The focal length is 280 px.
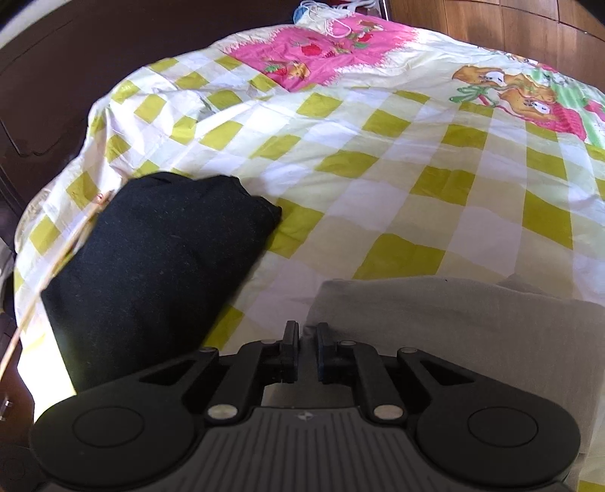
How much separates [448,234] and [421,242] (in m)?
0.02

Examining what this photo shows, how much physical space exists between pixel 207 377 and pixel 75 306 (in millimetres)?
238

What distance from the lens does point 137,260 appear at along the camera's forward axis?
8.52 inches

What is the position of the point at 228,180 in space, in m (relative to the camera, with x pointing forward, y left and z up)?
(0.264, 0.076, 0.082)

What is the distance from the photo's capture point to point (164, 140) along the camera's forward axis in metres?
0.43

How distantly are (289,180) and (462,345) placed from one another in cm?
23.3

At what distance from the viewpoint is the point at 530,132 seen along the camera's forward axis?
0.886 feet

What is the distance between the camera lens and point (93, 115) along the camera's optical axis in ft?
1.41

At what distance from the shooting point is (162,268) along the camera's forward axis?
0.674ft

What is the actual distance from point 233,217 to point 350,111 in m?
0.26

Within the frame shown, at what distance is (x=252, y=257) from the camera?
0.758 feet

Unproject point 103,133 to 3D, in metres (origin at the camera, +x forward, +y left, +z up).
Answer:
(0.413, 0.405, 0.260)

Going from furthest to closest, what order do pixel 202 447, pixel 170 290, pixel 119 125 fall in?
1. pixel 119 125
2. pixel 170 290
3. pixel 202 447

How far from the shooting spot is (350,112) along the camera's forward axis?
1.193 ft

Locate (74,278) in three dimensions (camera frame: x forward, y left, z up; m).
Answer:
(0.231, 0.251, -0.016)

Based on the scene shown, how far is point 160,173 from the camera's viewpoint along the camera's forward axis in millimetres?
283

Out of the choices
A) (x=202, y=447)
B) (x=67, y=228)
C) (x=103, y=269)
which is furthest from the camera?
(x=67, y=228)

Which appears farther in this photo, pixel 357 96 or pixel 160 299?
pixel 357 96

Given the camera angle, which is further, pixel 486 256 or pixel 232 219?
pixel 232 219

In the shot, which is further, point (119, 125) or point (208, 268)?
point (119, 125)

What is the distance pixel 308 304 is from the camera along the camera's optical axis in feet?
0.65

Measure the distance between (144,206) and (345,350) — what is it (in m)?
0.25

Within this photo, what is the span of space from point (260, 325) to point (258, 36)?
2.439ft
